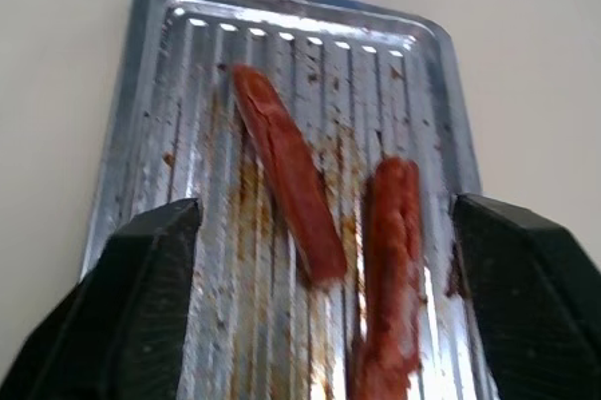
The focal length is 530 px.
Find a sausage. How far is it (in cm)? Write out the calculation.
Position in the image: (277, 139)
Edges: (249, 67), (335, 282)
Apparent size = sqrt((335 - 249)**2 + (282 - 67)**2) = 232 px
Physical size ~ 8.7 cm
Depth = focal length * physical size / apparent size = 530 * 8.7 / 232 = 19.9 cm
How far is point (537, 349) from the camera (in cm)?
6.7
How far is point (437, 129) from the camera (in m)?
0.22
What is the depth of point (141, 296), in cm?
6.5
